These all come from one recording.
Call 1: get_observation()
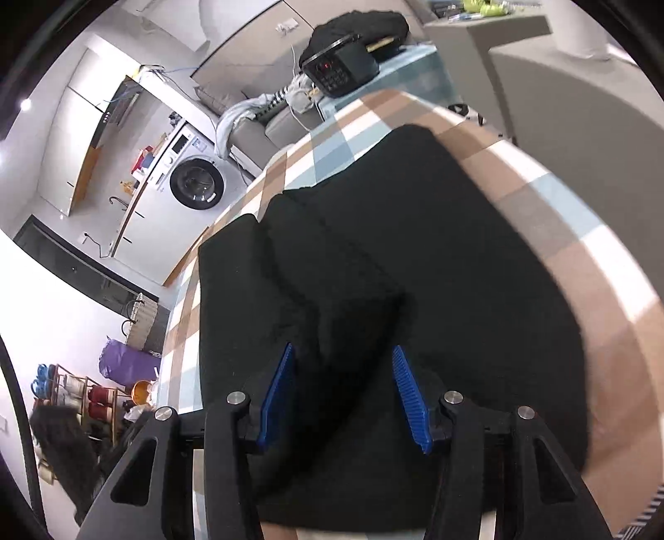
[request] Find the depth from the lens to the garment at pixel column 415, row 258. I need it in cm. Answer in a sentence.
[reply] The garment at pixel column 415, row 258 sits about 16 cm away.
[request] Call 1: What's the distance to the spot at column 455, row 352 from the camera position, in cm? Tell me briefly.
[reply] I'd estimate 13 cm.
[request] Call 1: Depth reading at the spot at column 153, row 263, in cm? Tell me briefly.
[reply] It's roughly 209 cm from the lens.
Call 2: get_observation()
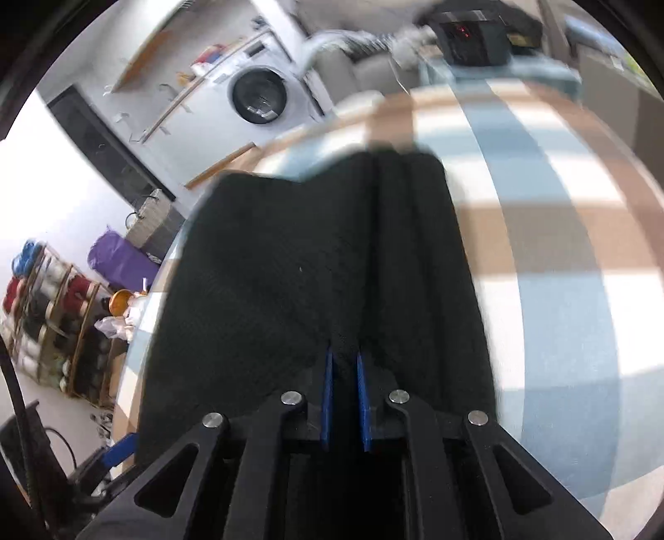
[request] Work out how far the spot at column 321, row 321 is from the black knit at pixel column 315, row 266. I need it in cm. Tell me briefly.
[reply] Around 4 cm, point to point.
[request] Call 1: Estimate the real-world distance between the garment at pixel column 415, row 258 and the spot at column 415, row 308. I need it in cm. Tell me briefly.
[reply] It's about 4 cm.
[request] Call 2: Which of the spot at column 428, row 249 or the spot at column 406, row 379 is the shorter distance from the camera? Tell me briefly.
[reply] Should be the spot at column 406, row 379.
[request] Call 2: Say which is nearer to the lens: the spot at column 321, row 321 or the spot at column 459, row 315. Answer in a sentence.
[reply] The spot at column 459, row 315 is closer to the camera.
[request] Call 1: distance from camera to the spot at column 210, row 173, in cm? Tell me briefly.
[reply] Close to 159 cm.
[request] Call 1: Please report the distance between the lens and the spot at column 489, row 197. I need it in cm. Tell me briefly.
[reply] The depth is 16 cm.
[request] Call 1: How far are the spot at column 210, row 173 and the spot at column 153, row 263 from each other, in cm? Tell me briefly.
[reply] ~125 cm
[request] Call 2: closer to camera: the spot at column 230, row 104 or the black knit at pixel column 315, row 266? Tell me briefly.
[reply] Closer: the black knit at pixel column 315, row 266
